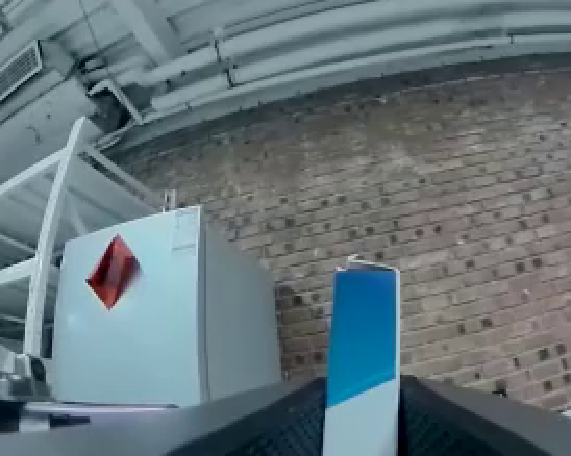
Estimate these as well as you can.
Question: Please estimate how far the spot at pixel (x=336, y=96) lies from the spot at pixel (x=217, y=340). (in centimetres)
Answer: Approx. 142.6 centimetres.

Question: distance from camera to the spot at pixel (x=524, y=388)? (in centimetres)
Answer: Approx. 85.1 centimetres.

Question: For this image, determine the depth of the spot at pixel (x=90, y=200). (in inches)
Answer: Approx. 55.6 inches.

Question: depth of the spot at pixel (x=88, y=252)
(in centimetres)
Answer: Approx. 90.0 centimetres.

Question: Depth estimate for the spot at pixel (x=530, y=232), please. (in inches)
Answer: Approx. 41.2 inches.

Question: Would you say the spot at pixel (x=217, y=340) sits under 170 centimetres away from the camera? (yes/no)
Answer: Yes.

